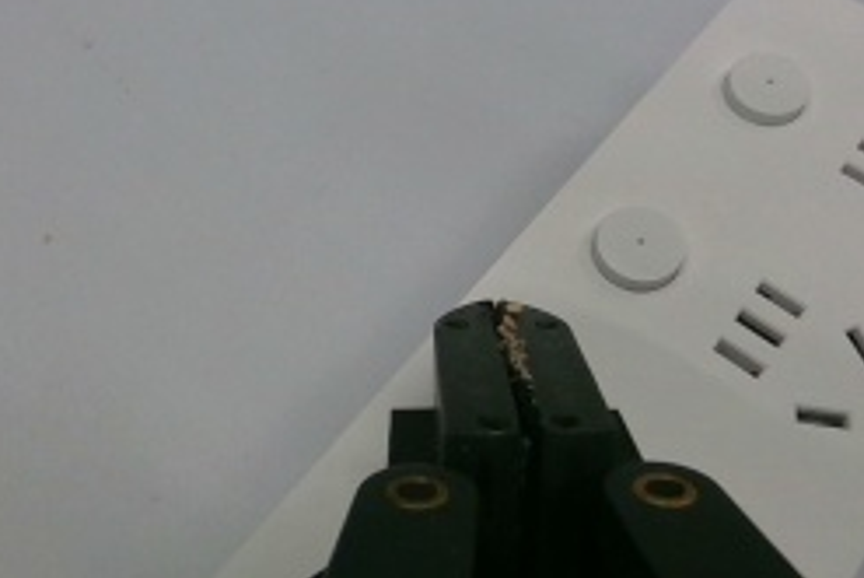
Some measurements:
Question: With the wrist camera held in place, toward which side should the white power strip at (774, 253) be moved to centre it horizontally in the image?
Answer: Left

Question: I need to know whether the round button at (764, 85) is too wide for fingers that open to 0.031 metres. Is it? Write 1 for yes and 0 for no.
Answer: 0

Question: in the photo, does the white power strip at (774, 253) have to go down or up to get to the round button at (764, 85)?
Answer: Up

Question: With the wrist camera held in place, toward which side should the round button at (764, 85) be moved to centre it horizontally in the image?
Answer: Left

